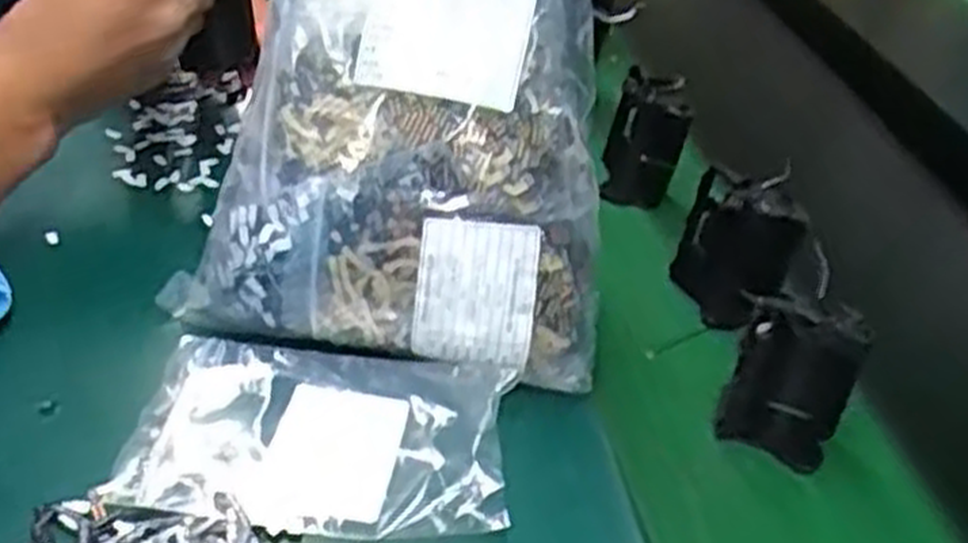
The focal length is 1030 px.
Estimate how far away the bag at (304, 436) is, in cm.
40.9
